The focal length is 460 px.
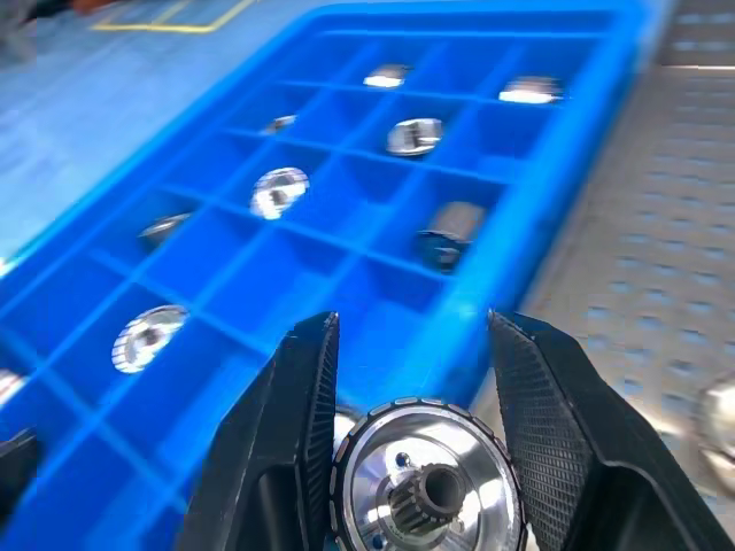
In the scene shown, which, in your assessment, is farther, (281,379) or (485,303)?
(485,303)

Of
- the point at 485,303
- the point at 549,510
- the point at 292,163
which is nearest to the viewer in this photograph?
the point at 549,510

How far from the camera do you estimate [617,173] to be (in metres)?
0.27

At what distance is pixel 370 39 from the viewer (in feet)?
1.10

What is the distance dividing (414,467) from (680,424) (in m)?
0.16

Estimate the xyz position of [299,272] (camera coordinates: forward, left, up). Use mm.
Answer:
(262, 35, 1)

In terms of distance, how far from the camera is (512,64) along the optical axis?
0.28 metres

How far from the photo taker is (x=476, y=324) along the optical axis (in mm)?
144

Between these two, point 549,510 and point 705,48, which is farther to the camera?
point 705,48

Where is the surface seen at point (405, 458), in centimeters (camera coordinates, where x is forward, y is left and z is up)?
(8.2, -0.8, -3.3)

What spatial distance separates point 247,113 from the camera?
0.32 metres

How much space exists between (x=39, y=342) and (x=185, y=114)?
16.4 cm

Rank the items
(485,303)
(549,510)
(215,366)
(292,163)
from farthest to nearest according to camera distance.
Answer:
(292,163)
(215,366)
(485,303)
(549,510)

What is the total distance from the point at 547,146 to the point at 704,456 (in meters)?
0.13

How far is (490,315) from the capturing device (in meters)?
0.10

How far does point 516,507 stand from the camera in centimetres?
7.7

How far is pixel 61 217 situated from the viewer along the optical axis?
25.3 centimetres

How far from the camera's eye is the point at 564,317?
8.78 inches

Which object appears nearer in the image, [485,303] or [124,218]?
[485,303]

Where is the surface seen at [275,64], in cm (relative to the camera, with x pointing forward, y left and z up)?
(33.4, 6.3, 15.5)

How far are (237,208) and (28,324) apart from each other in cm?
13.0

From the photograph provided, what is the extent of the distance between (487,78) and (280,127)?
14.6cm

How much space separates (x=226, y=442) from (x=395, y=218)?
0.18 m
